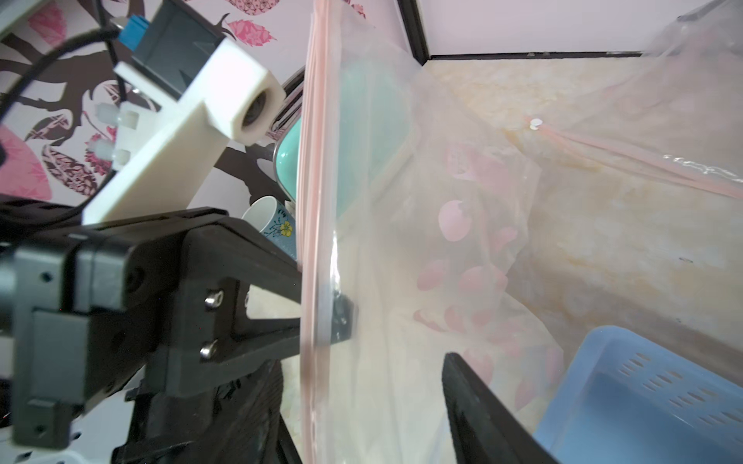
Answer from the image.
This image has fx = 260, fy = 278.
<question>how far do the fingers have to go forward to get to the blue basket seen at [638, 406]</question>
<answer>6.8 centimeters</answer>
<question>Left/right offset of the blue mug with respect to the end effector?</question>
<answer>left: 17.0 centimeters</answer>
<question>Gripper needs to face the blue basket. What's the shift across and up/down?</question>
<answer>right: 22.6 centimeters; down: 13.4 centimeters</answer>
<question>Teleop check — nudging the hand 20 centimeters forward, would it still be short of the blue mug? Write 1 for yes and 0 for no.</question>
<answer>1</answer>
